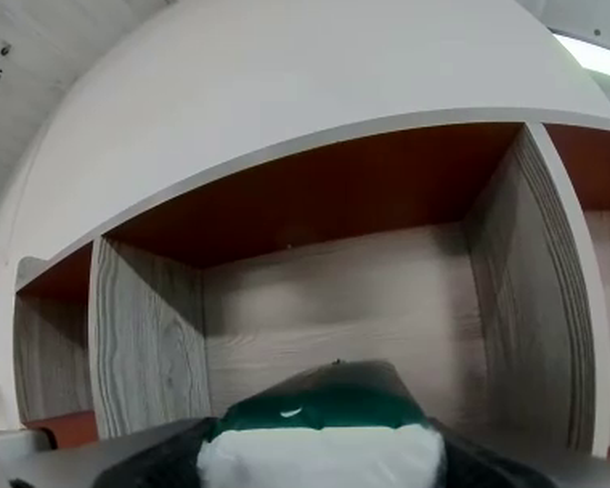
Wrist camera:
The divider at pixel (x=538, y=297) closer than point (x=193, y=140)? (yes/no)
Yes
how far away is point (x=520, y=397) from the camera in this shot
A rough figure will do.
About 11 centimeters from the camera.
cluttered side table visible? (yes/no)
No
